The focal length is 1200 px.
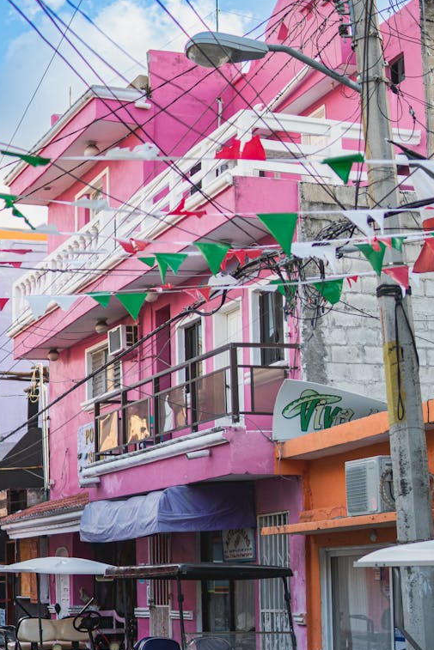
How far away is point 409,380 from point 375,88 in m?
2.59

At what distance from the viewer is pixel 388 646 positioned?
13.6 metres

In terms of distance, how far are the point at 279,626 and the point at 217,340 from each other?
15.7 feet

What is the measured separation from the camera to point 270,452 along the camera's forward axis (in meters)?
15.8

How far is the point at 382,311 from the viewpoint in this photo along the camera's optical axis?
10.4m

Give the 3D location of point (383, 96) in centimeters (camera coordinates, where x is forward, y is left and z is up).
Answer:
(1054, -145, 198)

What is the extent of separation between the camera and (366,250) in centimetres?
902

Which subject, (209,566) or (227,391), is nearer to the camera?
(209,566)

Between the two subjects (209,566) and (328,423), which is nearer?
(209,566)

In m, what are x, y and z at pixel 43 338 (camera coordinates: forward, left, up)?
(24.18, 3.50, -0.28)

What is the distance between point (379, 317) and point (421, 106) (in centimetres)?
359

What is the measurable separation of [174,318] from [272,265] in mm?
4001

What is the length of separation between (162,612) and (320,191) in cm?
806

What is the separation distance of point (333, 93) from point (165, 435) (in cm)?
622

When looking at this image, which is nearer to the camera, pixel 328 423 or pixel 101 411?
pixel 328 423

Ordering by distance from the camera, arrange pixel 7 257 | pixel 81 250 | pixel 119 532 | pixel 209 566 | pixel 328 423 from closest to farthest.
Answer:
pixel 209 566 < pixel 328 423 < pixel 119 532 < pixel 81 250 < pixel 7 257

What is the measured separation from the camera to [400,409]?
10.1 metres

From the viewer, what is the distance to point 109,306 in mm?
21259

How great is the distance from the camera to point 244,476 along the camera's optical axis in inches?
635

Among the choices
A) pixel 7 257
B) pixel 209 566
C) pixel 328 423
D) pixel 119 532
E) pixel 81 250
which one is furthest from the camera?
pixel 7 257

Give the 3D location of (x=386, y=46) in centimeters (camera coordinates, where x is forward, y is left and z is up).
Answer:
(1892, -264, 433)

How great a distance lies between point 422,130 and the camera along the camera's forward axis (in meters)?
17.8

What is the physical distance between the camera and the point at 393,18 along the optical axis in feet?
61.2
